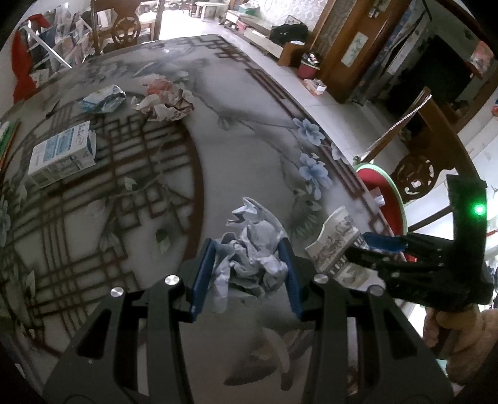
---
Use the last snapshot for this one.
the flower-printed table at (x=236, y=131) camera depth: 27 cm
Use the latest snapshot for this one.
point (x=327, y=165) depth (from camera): 28 cm
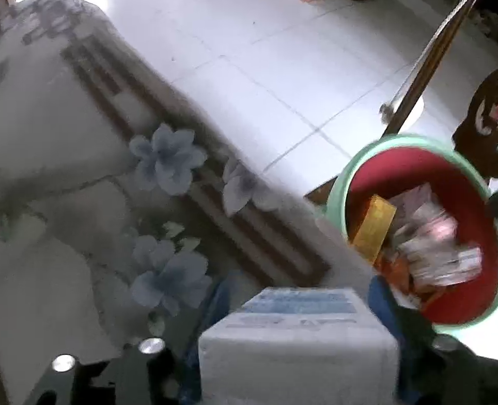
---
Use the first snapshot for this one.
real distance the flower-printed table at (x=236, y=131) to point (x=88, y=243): 24 cm
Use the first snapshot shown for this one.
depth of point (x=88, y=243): 15 cm
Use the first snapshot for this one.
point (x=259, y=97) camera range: 32 cm
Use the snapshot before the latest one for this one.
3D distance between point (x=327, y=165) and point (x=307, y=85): 208 cm
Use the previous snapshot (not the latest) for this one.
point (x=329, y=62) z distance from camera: 173 cm
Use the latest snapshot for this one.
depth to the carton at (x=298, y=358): 7 cm
